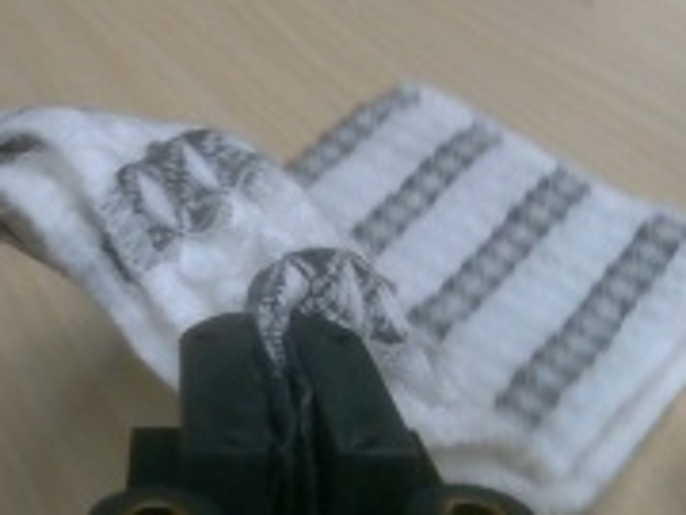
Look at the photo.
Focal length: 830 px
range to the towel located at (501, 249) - 28.9cm
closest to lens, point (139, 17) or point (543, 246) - point (543, 246)
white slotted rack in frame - no
